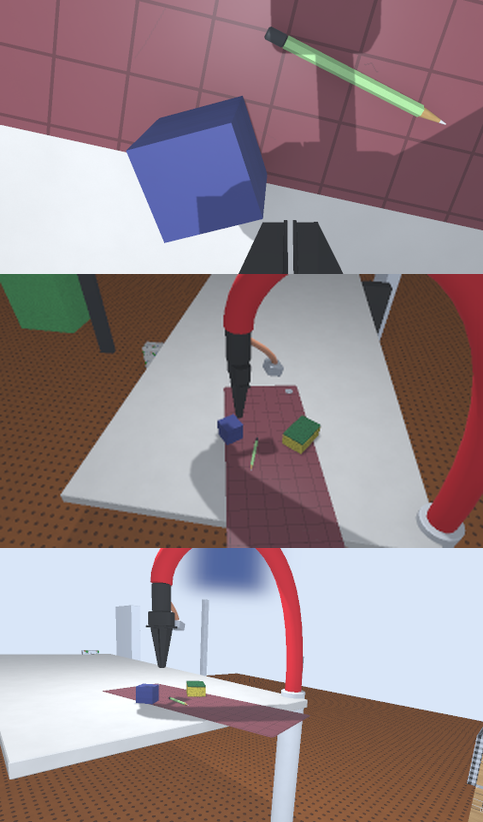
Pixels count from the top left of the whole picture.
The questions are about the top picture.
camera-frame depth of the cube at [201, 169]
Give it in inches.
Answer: Roughly 7.5 in
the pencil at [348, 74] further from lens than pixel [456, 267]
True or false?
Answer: False
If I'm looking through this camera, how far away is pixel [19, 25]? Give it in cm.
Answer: Roughly 22.8 cm
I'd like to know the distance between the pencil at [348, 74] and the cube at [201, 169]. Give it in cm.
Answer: Roughly 9.2 cm
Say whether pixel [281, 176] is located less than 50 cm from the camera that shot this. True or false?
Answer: True
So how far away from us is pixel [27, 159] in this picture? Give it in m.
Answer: Roughly 0.256 m
